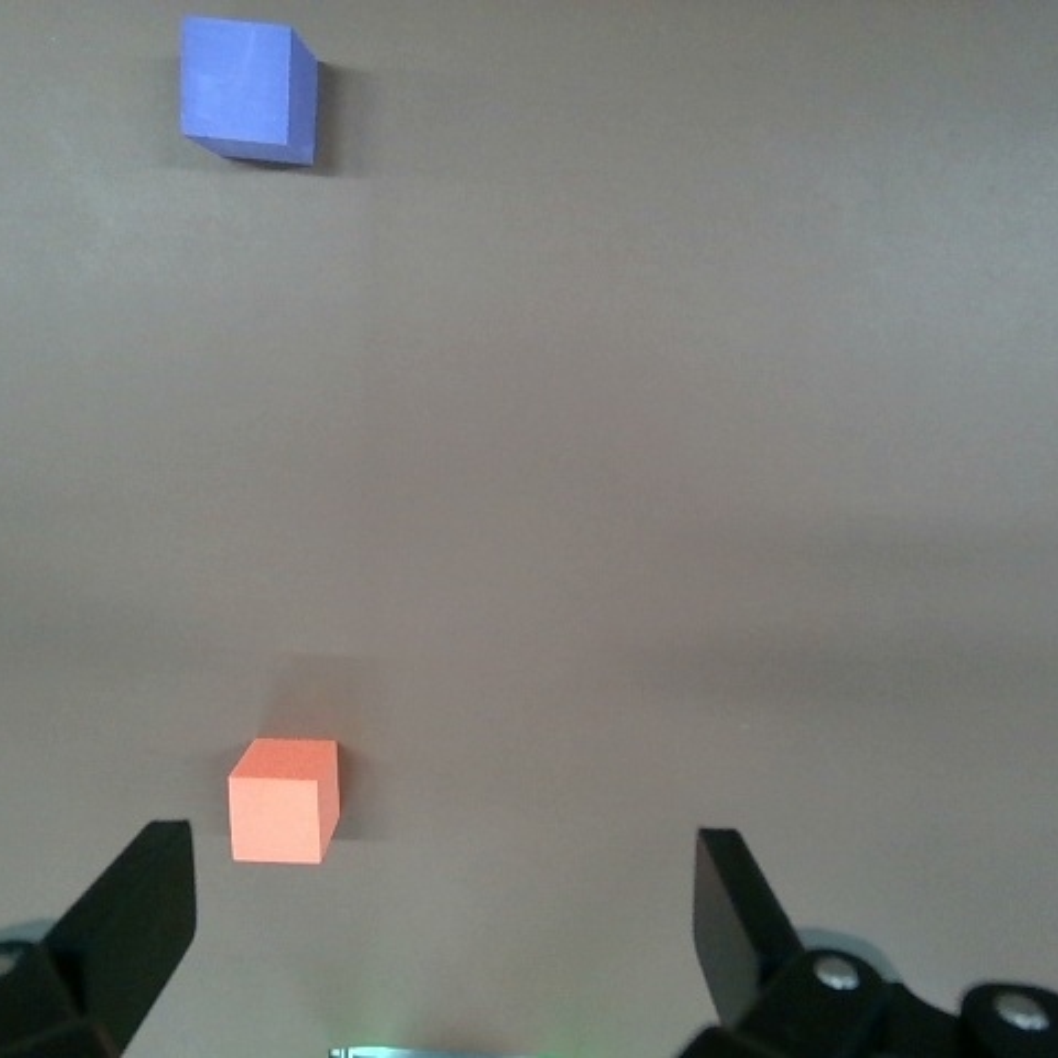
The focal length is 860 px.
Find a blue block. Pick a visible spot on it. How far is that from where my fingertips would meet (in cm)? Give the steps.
Where the fingertips would meet: pixel (452, 843), depth ≈ 16.4 cm
Blue block: pixel (245, 71), depth ≈ 45.8 cm
Ahead = object depth − fingertip depth = 45.8 − 16.4 = 29.4 cm
Right of the fingertips ≈ -13.1 cm
Down from the fingertips ≈ -30.9 cm
Straight-line distance = √(ahead² + right² + down²) = √(29.4² + (-13.1)² + (-30.9)²) = 44.6 cm
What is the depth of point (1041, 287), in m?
0.538
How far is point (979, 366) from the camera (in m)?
0.550
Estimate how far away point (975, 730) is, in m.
0.612
